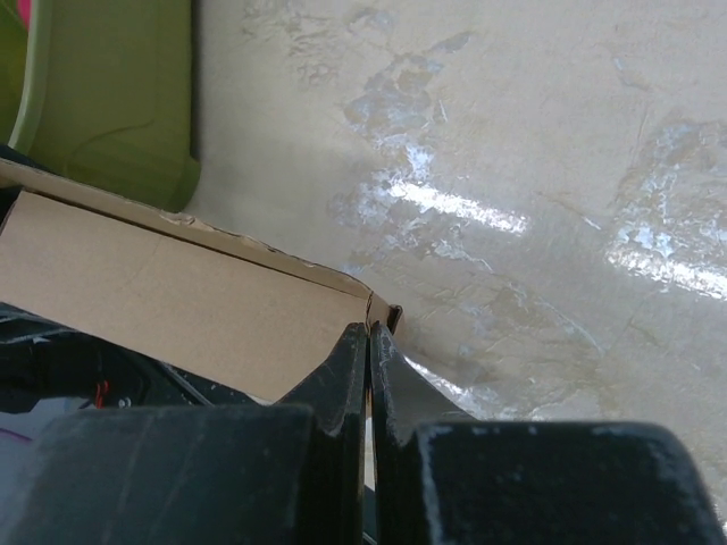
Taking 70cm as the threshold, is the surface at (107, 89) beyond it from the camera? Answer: no
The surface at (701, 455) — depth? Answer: 22.6cm
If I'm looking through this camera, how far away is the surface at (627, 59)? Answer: 26.5cm
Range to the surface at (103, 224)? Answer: 19.1cm
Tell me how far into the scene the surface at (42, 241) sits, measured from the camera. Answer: 19.3cm
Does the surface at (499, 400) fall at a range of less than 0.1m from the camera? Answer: no
